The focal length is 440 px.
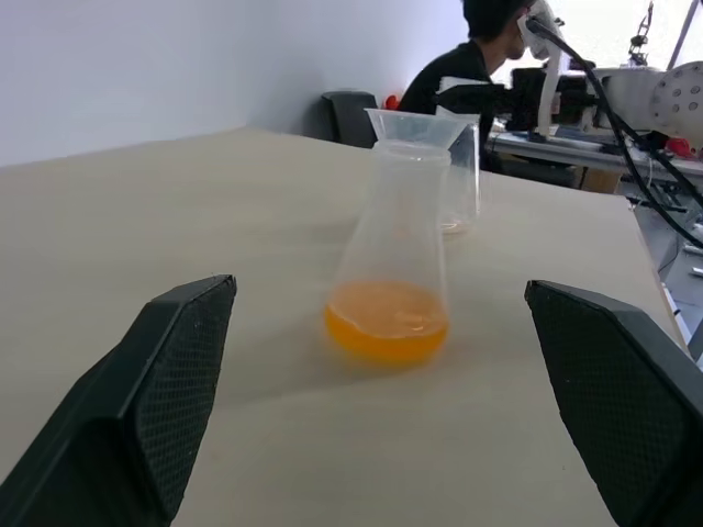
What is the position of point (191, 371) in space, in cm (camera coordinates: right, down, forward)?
(-2.7, 1.8, 7.4)

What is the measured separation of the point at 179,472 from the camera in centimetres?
7.0

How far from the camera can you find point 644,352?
0.065m

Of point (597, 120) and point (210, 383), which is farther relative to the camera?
point (597, 120)

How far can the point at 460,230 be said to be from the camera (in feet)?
1.684

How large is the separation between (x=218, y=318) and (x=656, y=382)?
77 mm

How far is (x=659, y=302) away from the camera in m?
0.414

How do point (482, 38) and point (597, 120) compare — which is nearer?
point (597, 120)

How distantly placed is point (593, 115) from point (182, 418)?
0.446 m

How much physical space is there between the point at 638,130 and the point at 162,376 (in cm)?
46.4

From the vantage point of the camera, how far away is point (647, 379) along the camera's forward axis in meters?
0.063

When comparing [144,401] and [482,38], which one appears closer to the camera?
[144,401]

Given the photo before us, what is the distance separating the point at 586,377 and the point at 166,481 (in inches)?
2.86

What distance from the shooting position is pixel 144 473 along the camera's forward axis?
6.0 centimetres

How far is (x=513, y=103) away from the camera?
41.4 cm

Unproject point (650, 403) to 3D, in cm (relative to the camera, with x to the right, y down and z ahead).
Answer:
(4.4, 2.0, 6.2)

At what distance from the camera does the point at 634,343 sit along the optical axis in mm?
67
